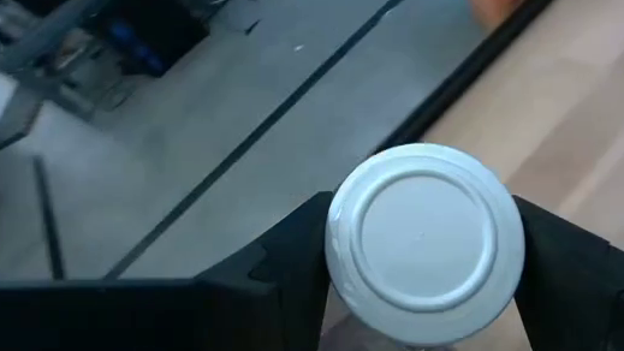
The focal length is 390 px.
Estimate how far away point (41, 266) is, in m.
2.003
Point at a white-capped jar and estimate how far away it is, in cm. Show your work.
Pixel: (423, 242)
Endpoints: (352, 173), (495, 316)
Size in the image = √((495 − 352)² + (316 − 173)²) = 202 px
Actual size ≈ 4.4 cm
Distance from the camera = focal length × actual size / size in the image = 390 × 4.4 / 202 = 8.5 cm
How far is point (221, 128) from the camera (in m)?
2.037
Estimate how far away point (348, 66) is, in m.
1.920
